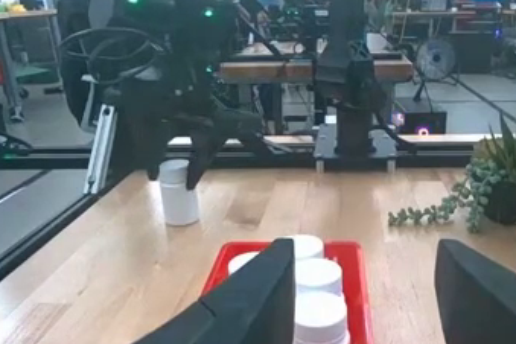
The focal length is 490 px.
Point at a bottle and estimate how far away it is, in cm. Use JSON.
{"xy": [178, 198], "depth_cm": 56.2}
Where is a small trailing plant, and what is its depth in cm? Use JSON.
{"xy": [513, 157], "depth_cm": 53.4}
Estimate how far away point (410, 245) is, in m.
0.519
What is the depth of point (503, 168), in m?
0.538
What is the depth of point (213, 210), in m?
0.612
